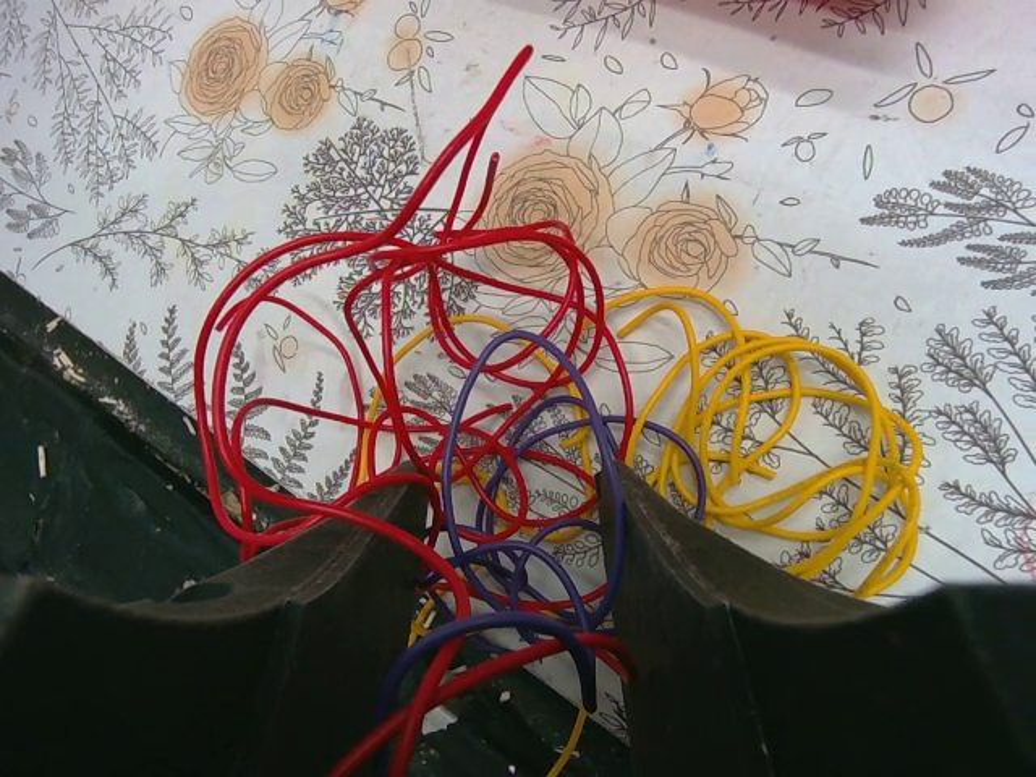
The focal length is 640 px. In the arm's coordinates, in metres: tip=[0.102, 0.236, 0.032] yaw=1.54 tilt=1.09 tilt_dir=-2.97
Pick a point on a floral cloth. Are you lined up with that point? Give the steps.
Floral cloth: at (815, 162)
Where the gripper would land if lowered straight down: (542, 481)
Gap right in the picture ≈ 0.072 m
Gap up in the picture ≈ 0.076 m
Picture right, in the arm's axes = (cos(yaw), sin(yaw)) = (cos(1.54), sin(1.54)) = (0.031, 1.000)
Picture up, in the arm's axes = (-sin(yaw), cos(yaw)) = (-1.000, 0.031)
Move = gap right × picture right + gap up × picture up = 0.072 × (0.031, 1.000) + 0.076 × (-1.000, 0.031) = (-0.074, 0.074) m
Goal = tip + move = (0.102, 0.236) + (-0.074, 0.074) = (0.028, 0.310) m
Length of the move = √((-0.074)² + 0.074²) = 0.105 m
Lined up (within 0.02 m)? 0.105 ≥ 0.02, so no
